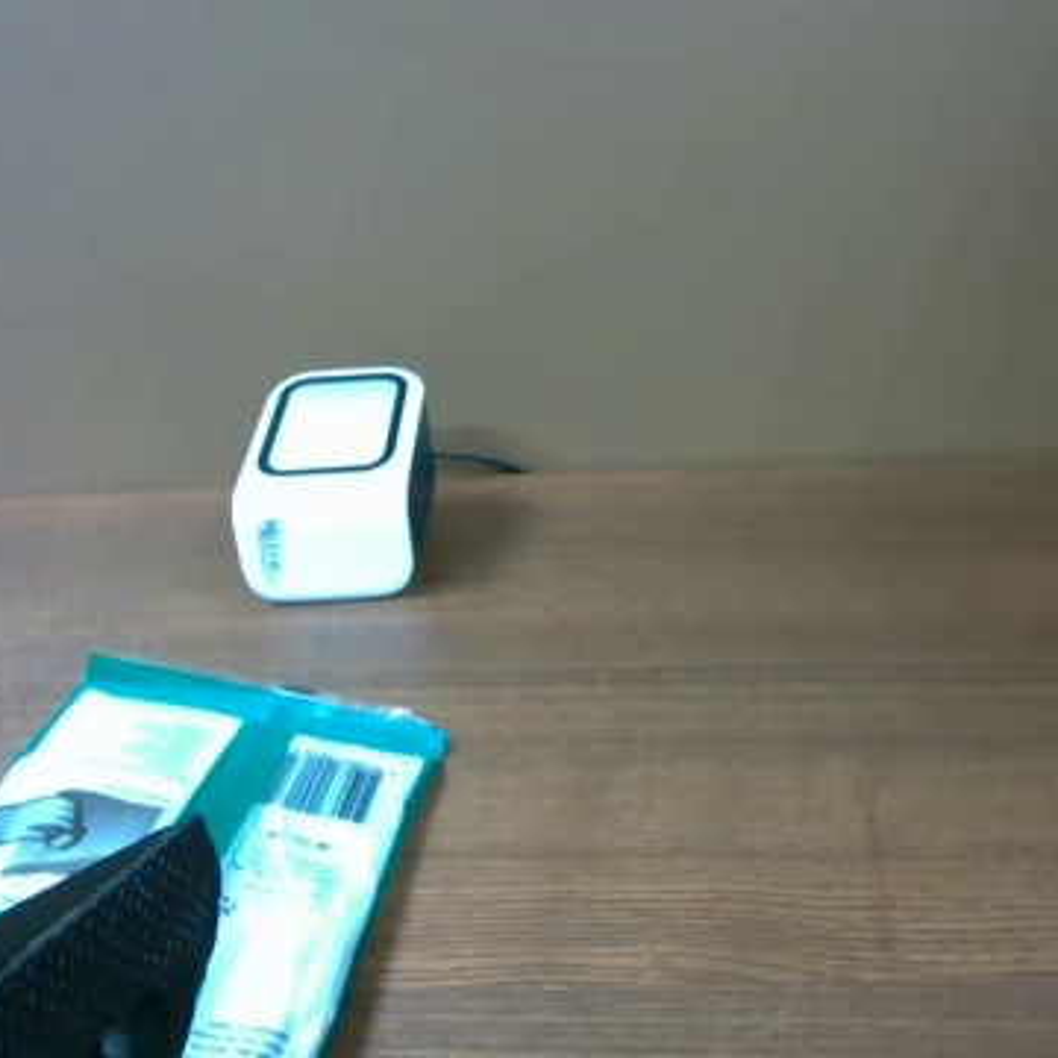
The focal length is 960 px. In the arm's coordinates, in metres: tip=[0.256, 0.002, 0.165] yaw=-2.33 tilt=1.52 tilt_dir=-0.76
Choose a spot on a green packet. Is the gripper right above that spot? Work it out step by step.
Green packet: pixel (171, 745)
Where the gripper would land: below the picture
Error right in the picture ≈ -0.192 m
Error up in the picture ≈ 0.204 m
Picture right, in the arm's axes = (cos(yaw), sin(yaw)) = (cos(-2.33), sin(-2.33)) = (-0.688, -0.725)
Picture up, in the arm's axes = (-sin(yaw), cos(yaw)) = (0.725, -0.688)
Move = error right × picture right + error up × picture up = -0.192 × (-0.688, -0.725) + 0.204 × (0.725, -0.688) = (0.280, -0.001) m
Goal = tip + move = (0.256, 0.002) + (0.280, -0.001) = (0.536, 0.001) m
Length of the move = √(0.280² + (-0.001)²) = 0.280 m
Lined up (within 0.02 m)? 0.280 ≥ 0.02, so no
